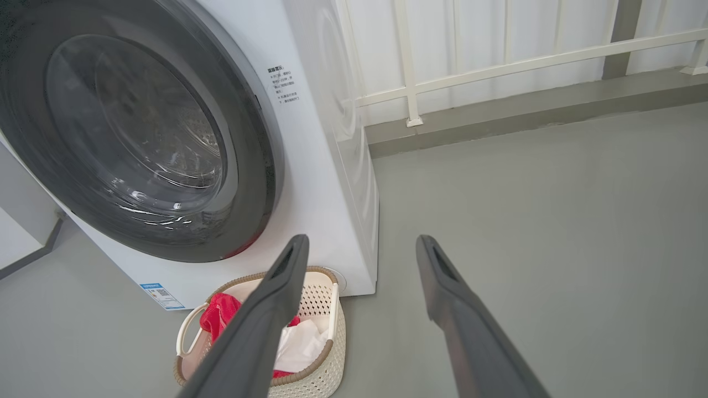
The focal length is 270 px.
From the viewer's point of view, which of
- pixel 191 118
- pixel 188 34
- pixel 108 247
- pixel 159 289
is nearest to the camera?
pixel 188 34

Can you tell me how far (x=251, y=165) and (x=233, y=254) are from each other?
8.27 inches

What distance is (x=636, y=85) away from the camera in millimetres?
1092

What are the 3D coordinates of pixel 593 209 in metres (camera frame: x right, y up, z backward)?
(0.653, 0.033, -0.713)

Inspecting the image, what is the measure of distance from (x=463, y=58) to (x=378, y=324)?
1.240 m

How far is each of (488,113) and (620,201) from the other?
0.688m

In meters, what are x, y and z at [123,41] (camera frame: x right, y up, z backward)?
(-0.300, 0.238, -0.345)

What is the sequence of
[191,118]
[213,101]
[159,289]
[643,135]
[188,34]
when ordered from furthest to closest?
[643,135]
[159,289]
[191,118]
[213,101]
[188,34]

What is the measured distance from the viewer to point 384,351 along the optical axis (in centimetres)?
56.2

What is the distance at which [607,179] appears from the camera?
79.0cm

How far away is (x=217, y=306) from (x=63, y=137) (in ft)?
1.367

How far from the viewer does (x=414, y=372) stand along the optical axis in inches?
20.25

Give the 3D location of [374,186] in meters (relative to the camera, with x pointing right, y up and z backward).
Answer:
(0.077, 0.121, -0.925)

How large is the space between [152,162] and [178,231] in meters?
0.146

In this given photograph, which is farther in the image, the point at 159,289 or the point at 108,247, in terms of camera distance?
the point at 159,289

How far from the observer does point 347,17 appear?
1.129 metres

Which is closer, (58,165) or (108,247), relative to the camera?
(58,165)

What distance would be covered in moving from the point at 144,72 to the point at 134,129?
130mm

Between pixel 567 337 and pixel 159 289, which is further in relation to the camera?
pixel 159 289

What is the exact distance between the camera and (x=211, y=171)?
0.514m

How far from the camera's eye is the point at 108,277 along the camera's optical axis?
1058 mm

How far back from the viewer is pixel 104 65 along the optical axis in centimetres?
41.1

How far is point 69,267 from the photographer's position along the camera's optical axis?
4.024 ft
